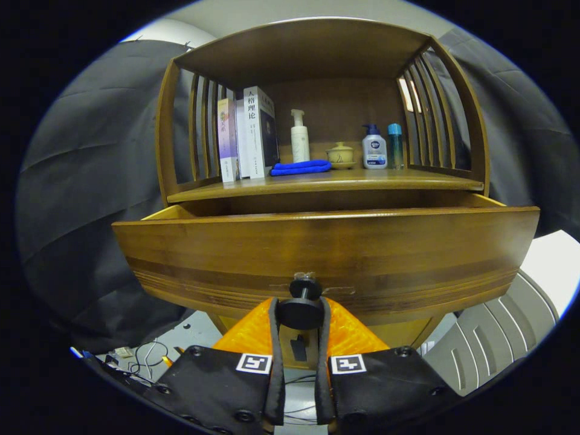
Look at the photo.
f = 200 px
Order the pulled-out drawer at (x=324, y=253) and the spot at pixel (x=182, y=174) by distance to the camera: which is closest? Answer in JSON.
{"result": "pulled-out drawer at (x=324, y=253)"}
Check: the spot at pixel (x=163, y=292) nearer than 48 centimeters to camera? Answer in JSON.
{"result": true}
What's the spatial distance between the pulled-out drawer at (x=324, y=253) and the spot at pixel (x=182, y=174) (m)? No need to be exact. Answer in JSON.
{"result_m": 0.95}
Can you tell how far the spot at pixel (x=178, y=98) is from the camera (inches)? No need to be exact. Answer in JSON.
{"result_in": 29}
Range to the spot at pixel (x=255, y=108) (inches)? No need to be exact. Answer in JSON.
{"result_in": 15}
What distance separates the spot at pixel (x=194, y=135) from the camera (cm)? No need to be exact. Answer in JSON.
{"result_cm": 37}
